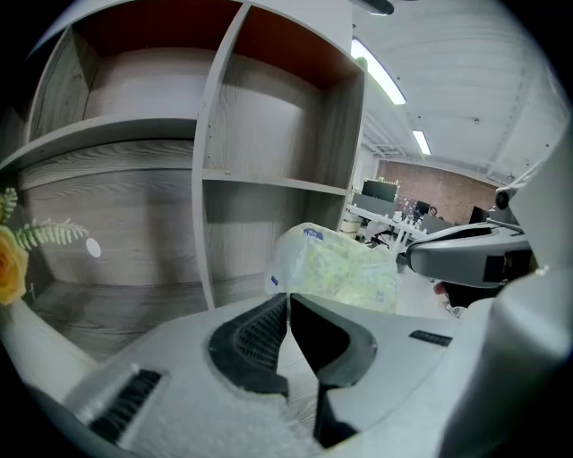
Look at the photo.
Query: Guess how far the surface at (199,195) is from the lens. No need to be exact. Don't use digits.
Result: one hundred thirty-seven millimetres
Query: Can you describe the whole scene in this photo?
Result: A robot gripper with black fingers is in front of a wood-grain shelving unit whose visible compartments look mostly empty. A crinkled plastic package sits just beyond the fingers, and a flower is at the left edge. In the background is a room with desks, a brick-coloured wall and bright ceiling lights.
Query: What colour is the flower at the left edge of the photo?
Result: The flower is yellow-orange.
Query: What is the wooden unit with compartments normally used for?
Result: Storing or displaying things
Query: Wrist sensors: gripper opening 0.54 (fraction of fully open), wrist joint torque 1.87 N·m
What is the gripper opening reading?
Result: 0.54 of fully open
Query: Depth to the upright divider at (197,179), please. No need to be exact. Don't use digits.
Result: one hundred thirty millimetres
Query: What's the distance to the surface at (176,151) from the camera position? No need to be exact. Don't use digits.
Result: one hundred eighty-three millimetres
